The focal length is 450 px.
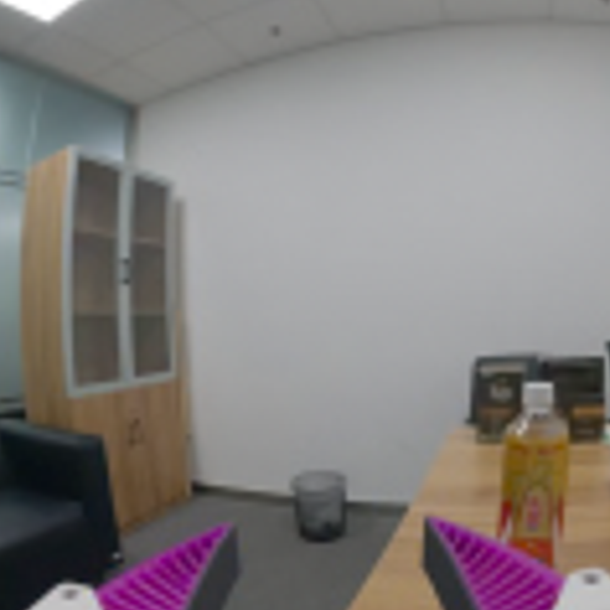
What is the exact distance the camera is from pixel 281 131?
2.297 metres

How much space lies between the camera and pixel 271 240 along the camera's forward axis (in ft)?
7.591

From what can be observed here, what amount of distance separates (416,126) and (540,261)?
87.1 centimetres

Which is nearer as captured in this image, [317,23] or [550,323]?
[550,323]

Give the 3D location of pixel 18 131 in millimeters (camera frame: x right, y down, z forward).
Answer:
(-1437, -899, 1782)

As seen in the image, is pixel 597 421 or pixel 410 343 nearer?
pixel 597 421

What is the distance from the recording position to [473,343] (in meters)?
1.950

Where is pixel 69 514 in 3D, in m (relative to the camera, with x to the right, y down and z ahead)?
(-0.825, 0.691, 1.274)

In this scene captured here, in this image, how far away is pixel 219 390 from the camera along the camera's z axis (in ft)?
7.958

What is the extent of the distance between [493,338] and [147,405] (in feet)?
5.641

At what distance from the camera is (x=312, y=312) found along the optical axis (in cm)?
222.8

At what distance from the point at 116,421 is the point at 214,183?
4.479 feet

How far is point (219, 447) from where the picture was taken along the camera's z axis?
7.976ft

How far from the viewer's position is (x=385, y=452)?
6.854ft

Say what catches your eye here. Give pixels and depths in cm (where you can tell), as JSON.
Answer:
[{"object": "clear bottle", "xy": [535, 473]}, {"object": "wooden cabinet", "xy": [111, 333], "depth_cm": 197.1}, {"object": "small bin", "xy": [317, 504], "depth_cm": 187.0}]

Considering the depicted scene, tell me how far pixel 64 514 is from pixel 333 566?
42.49 inches

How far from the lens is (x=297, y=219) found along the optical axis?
2261 mm

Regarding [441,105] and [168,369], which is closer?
[441,105]
